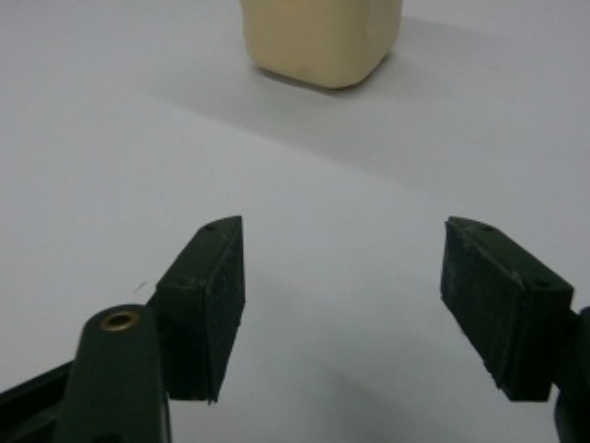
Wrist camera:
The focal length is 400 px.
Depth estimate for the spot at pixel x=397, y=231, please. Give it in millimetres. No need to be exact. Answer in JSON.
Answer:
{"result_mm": 172}
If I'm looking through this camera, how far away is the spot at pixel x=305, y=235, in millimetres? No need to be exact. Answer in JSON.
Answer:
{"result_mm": 173}
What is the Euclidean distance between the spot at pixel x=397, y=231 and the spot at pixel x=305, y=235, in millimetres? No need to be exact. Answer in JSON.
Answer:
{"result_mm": 40}
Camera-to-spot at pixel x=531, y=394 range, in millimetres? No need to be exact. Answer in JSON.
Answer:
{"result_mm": 72}
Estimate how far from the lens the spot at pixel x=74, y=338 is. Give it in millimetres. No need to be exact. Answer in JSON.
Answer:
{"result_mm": 147}
